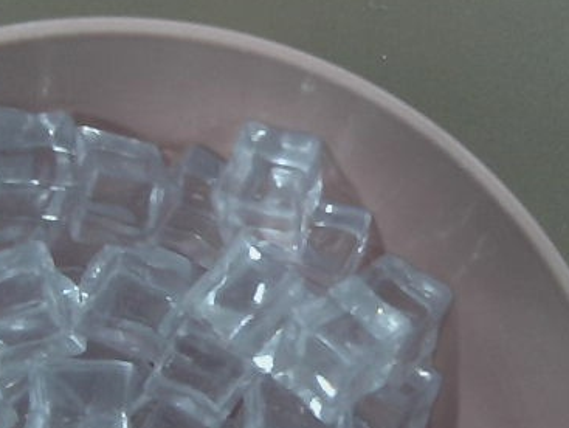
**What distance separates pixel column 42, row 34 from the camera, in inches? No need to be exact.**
6 in

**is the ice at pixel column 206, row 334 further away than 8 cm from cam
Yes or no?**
Yes

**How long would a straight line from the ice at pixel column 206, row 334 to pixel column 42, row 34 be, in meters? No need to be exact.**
0.08 m

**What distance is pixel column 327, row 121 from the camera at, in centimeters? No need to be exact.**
16 cm

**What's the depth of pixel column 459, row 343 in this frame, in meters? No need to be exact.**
0.19 m

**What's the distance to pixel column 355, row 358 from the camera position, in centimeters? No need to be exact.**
17 cm

